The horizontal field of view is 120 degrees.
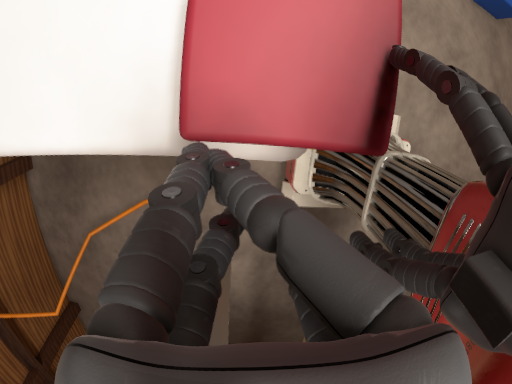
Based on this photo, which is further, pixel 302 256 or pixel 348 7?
pixel 348 7

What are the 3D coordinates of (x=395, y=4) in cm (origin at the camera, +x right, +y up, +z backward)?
(9.8, 13.1, -11.6)

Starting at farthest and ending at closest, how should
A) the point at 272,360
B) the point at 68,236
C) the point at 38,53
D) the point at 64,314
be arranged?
the point at 64,314 → the point at 68,236 → the point at 38,53 → the point at 272,360

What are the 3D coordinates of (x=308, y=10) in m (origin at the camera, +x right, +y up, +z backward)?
(0.032, 0.112, -0.120)

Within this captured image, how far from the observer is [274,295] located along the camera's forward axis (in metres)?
1.496

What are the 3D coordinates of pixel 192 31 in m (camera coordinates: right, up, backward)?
(-0.038, 0.097, -0.123)

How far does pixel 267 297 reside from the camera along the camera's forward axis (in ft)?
4.922

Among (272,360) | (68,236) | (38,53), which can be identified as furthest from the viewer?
(68,236)

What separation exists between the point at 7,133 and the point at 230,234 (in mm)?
410

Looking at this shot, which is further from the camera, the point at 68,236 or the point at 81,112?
the point at 68,236

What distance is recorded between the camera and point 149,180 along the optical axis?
1.159 metres

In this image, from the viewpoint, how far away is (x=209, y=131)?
14.7 cm

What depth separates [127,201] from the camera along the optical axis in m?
1.195

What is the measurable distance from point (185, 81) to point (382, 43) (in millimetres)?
132

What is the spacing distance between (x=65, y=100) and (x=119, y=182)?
3.403 feet

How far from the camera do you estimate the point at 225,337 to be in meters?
0.796

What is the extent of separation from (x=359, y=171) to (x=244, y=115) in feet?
2.153

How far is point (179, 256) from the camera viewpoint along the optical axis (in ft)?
0.200

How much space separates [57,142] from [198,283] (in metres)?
0.316

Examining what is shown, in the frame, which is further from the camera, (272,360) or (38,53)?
(38,53)

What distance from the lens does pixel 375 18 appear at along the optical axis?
0.398 feet

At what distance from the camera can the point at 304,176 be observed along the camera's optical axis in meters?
0.942

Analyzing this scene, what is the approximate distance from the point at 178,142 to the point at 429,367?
28.5cm
